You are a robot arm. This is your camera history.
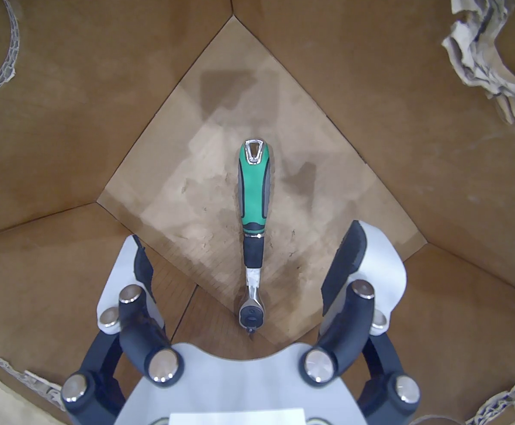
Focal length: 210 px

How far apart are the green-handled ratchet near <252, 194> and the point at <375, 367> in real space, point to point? Approx. 143 millimetres.
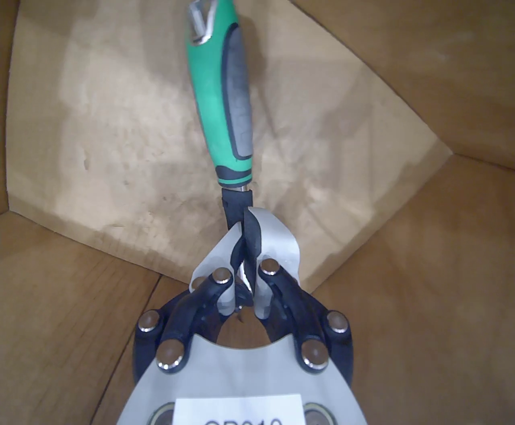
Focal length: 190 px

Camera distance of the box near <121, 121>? Approx. 126 millimetres.
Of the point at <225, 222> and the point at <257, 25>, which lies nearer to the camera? The point at <257, 25>.
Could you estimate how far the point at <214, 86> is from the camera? Approx. 85 millimetres.
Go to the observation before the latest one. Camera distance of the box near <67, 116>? Approx. 110 millimetres.
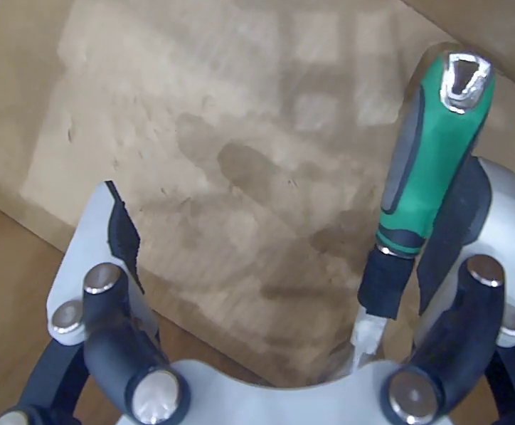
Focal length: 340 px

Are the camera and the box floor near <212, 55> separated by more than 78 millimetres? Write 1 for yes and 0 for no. 1
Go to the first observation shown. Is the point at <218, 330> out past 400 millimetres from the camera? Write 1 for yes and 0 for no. 0
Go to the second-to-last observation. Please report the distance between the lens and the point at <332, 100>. Approx. 124 millimetres.
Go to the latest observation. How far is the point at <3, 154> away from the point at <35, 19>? Approx. 91 millimetres.
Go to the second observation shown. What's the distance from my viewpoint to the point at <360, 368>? Approx. 128 millimetres.
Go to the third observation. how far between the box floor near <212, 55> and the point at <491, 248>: Approx. 153 millimetres.
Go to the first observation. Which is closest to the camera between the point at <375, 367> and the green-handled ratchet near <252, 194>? The point at <375, 367>.
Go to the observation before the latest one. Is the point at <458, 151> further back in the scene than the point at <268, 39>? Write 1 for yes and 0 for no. 1
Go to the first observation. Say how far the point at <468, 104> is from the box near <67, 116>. Approx. 193 millimetres.
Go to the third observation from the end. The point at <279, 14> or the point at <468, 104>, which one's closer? The point at <468, 104>.
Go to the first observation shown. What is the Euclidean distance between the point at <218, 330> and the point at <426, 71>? Approx. 248 millimetres.
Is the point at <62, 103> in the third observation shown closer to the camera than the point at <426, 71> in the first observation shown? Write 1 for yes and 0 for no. 0
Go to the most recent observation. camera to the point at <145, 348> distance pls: Approx. 77 millimetres.
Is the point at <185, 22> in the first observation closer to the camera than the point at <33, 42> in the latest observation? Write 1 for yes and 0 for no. 1
